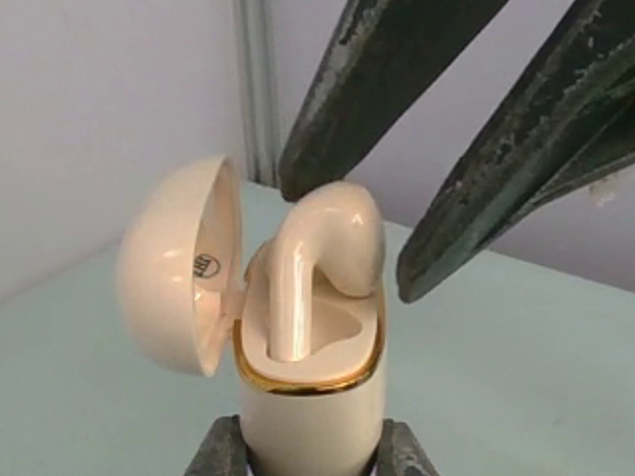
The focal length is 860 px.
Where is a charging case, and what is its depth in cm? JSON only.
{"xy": [193, 302], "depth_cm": 11.6}
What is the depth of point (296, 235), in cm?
12.5
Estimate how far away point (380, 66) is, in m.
0.13
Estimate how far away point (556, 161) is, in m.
0.12
